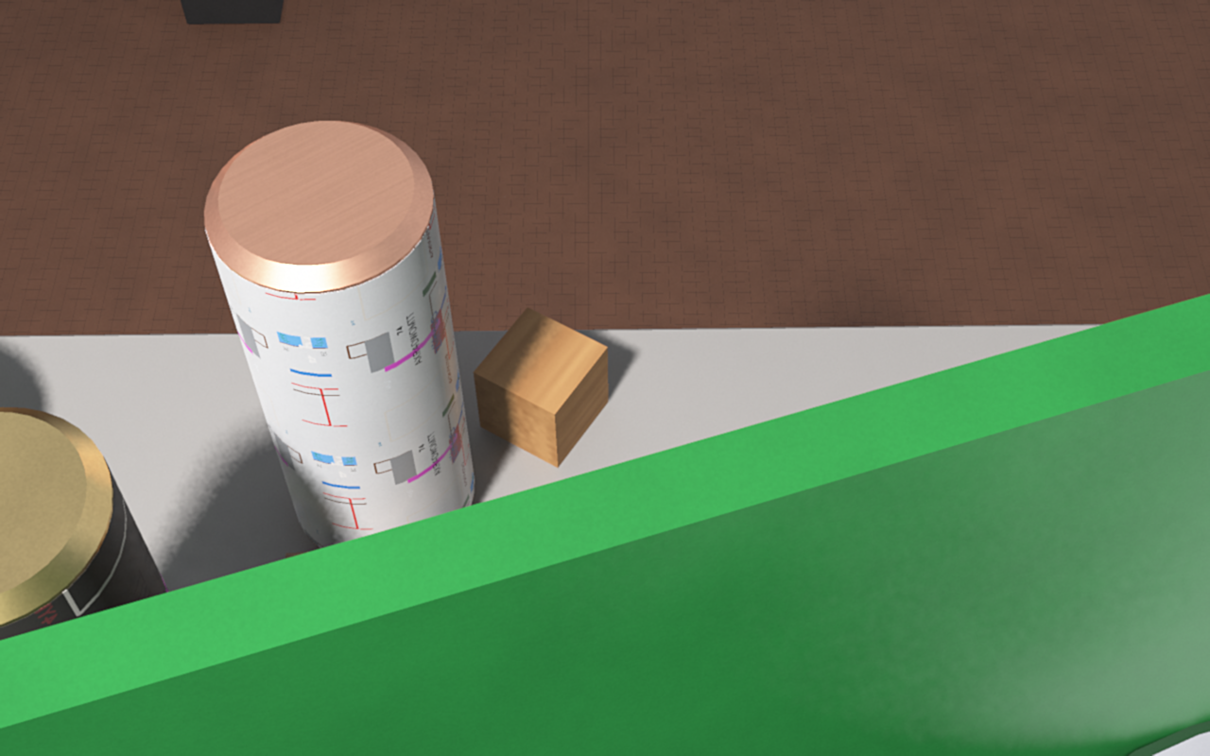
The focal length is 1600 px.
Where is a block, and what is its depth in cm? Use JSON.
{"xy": [542, 386], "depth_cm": 46.6}
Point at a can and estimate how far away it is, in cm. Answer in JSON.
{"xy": [345, 324], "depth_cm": 36.8}
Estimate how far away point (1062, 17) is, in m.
1.828
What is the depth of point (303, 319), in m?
0.365
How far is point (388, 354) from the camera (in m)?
0.383
